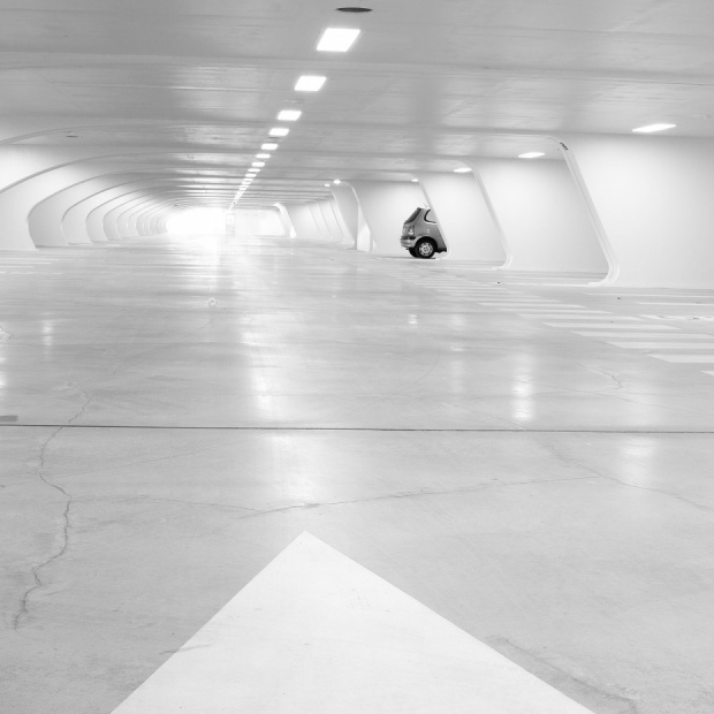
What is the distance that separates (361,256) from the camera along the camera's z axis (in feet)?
168

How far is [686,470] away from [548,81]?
15.4m

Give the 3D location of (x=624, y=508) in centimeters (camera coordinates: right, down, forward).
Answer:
(141, 80, 663)

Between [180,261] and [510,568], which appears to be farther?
[180,261]

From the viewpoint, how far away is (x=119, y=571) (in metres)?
5.17

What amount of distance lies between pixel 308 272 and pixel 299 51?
50.4 ft

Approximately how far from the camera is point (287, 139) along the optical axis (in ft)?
116

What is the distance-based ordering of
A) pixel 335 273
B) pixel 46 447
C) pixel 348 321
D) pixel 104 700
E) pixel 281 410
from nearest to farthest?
pixel 104 700 → pixel 46 447 → pixel 281 410 → pixel 348 321 → pixel 335 273

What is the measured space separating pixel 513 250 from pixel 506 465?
33429mm

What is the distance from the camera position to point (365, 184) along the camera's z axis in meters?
55.5

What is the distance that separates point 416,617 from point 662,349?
11.4m

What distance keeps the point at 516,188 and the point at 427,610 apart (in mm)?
36923

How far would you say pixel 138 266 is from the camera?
35559 mm

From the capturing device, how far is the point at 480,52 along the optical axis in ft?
61.7

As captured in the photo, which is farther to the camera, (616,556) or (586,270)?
(586,270)

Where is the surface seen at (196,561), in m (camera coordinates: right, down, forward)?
(-0.69, 0.88, 5.35)

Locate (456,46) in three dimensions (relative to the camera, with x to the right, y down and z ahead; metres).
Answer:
(1.44, -4.51, 18.18)

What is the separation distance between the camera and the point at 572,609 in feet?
16.0

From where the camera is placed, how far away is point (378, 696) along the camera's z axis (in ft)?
12.9

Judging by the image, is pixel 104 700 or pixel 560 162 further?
pixel 560 162

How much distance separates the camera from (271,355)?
13390 mm

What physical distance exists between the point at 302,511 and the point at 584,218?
1437 inches

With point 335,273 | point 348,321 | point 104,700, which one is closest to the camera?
point 104,700
